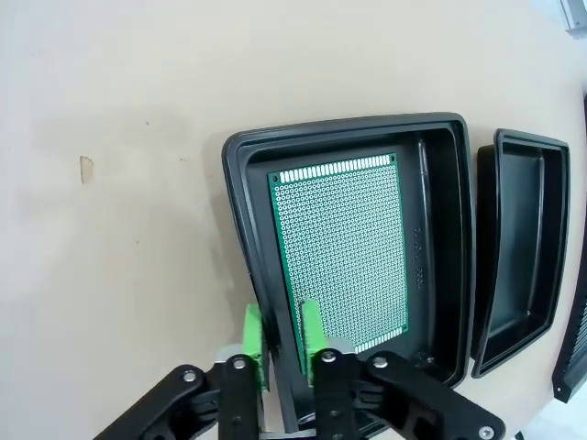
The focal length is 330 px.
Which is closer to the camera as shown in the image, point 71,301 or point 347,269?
point 71,301

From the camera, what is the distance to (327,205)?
6.65 inches

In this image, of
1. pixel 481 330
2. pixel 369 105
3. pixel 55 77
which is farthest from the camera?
pixel 481 330

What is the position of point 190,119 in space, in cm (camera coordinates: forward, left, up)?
(14.3, 4.7, 4.8)

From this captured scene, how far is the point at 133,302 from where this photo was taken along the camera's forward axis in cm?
14.4

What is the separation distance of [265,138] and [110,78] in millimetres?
80

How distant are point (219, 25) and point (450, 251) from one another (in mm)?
183

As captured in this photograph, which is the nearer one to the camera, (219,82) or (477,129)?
(219,82)

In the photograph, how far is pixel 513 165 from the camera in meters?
0.230

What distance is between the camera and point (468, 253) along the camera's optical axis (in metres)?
0.181

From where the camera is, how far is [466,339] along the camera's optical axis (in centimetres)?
19.6

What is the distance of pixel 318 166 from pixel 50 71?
0.467 feet

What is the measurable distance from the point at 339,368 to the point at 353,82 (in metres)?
0.145

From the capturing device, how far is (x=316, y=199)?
0.166m

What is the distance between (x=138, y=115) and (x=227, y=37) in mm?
58

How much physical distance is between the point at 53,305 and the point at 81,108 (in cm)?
9.5

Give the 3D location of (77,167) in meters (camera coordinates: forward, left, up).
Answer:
(0.127, 0.097, 0.026)

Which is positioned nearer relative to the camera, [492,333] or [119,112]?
[119,112]

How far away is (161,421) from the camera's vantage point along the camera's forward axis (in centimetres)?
7.6

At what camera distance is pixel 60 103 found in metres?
0.119

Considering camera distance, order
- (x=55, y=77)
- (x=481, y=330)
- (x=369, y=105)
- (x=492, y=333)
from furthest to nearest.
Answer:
(x=492, y=333), (x=481, y=330), (x=369, y=105), (x=55, y=77)

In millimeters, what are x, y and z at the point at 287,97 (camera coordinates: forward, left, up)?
(158, 2, 63)

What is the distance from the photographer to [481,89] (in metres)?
0.209
